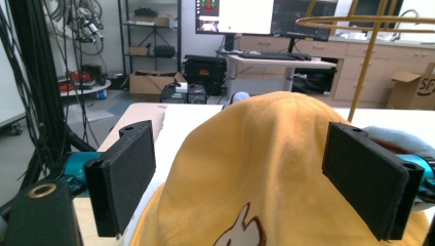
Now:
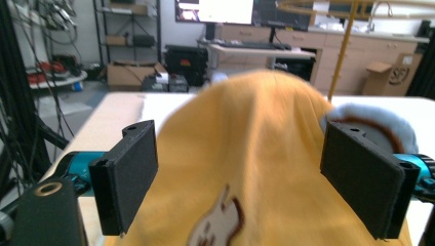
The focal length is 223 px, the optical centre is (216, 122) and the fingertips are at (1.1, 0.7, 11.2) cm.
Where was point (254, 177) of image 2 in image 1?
[275, 197]
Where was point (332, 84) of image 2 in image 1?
[355, 95]
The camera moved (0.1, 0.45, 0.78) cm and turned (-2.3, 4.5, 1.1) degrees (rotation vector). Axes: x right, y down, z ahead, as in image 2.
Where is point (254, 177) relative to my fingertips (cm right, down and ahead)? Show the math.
Match in image 1: (275, 197)
Lens distortion: small
With the camera's turn undone = (275, 197) rotated by (2.3, -4.5, -1.1) degrees = (257, 185)
Disparity in y = 185 − 177 = 8 px, too small to triangulate
Depth by eye ≈ 12.1 cm
Right of the camera = (x − centre x) × depth ÷ focal length = (254 − 216) × 12.1 ÷ 223 = 2.1 cm
Down from the camera = (y − centre y) × depth ÷ focal length = (177 − 122) × 12.1 ÷ 223 = 3.0 cm
From the fingertips = (right, down, depth) − fingertips = (2.1, 3.0, 12.1) − (1.1, 0.7, 11.2) = (1.0, 2.3, 0.9) cm
Would closing now pinch that exact spot? no
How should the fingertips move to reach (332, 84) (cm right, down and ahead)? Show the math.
Match in image 1: (355, 95)
Lens distortion: small
With the camera's turn undone = (355, 95) rotated by (2.3, -4.5, -1.1) degrees = (332, 85)
Disparity in y = 85 − 84 = 1 px, too small to triangulate
Depth by eye ≈ 26.7 cm
Right of the camera ≈ 14.1 cm
Down from the camera ≈ -4.6 cm
From the fingertips = (right, down, depth) − fingertips = (14.1, -4.6, 26.7) − (1.1, 0.7, 11.2) = (13.0, -5.3, 15.5) cm
Would closing now pinch that exact spot? no
